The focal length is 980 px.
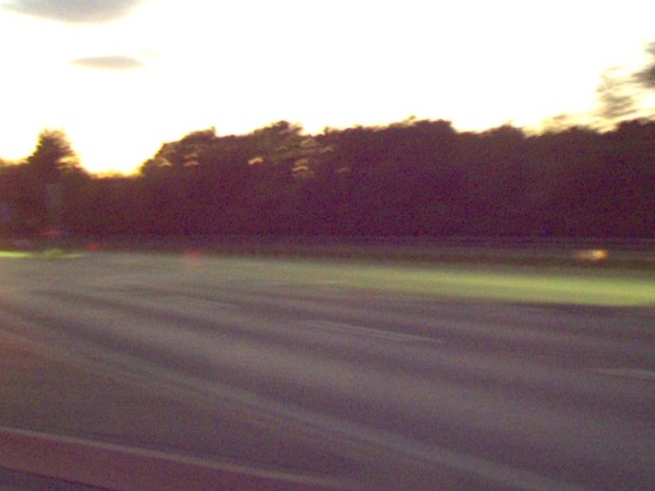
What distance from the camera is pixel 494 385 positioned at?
844 cm

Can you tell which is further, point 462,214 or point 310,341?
point 462,214

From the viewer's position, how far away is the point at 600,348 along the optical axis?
10.8m

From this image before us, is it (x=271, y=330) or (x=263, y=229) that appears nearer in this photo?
(x=271, y=330)

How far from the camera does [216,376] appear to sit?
9.31m

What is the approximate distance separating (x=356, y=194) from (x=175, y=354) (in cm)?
4663

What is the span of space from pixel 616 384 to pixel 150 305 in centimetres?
1159

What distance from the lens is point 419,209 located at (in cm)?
5332

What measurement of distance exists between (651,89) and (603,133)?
13.4 feet

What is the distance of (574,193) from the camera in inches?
1691

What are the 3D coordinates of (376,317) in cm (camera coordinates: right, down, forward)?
(76, 108, 1516)

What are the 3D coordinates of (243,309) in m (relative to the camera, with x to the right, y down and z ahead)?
(-1.47, 1.07, 17.18)

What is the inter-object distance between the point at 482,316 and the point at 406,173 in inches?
1468

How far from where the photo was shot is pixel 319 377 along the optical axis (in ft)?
29.9

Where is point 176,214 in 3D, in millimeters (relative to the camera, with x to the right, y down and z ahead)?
(-11584, -2287, 75097)

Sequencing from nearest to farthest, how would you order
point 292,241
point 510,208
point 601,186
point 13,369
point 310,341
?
point 13,369, point 310,341, point 601,186, point 510,208, point 292,241

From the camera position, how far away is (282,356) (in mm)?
10806

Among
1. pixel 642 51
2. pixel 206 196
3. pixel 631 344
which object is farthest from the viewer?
pixel 206 196

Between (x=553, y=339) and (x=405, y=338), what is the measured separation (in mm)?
1806

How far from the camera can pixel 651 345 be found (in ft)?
35.8

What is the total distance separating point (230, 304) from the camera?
18.3 metres

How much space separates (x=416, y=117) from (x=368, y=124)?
2.95m

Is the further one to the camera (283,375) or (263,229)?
(263,229)
